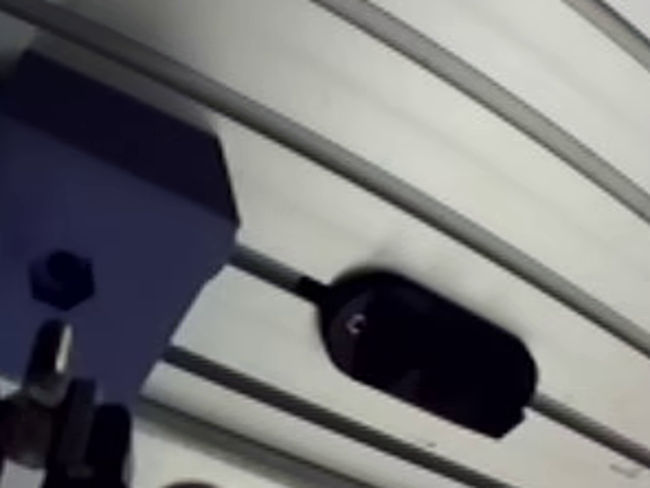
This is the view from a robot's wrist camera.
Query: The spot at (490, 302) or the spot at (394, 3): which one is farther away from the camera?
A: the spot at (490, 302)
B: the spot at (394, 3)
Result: A: the spot at (490, 302)
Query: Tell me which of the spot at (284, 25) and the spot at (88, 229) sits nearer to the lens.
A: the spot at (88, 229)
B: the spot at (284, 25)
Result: A: the spot at (88, 229)
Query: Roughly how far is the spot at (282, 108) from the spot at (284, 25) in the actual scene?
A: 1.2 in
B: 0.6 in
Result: A: 1.2 in
